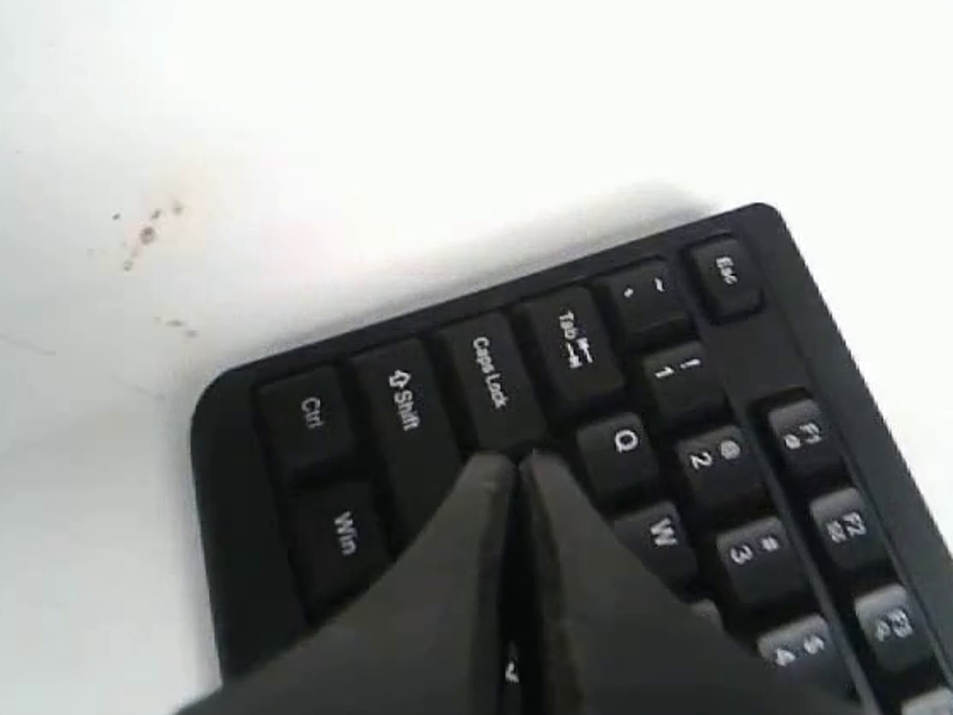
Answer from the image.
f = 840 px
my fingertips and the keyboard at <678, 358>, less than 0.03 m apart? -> no
